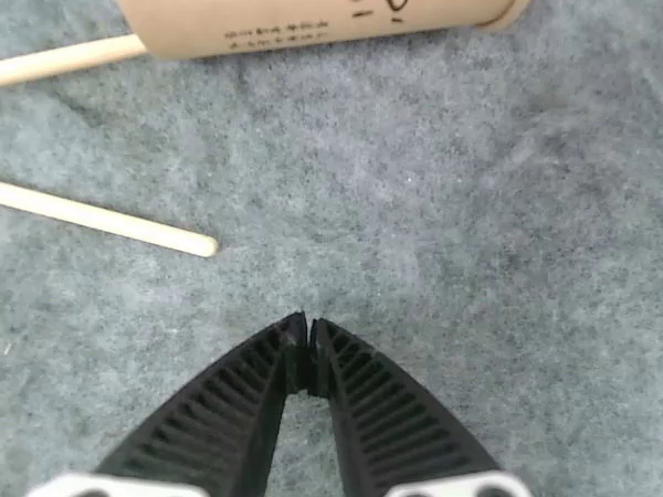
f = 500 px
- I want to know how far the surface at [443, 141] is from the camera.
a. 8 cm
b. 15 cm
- b
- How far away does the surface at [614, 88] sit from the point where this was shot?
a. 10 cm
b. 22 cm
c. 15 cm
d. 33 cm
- c
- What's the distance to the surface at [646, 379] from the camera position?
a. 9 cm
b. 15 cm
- b
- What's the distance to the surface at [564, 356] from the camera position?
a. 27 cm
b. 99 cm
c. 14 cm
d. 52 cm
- c
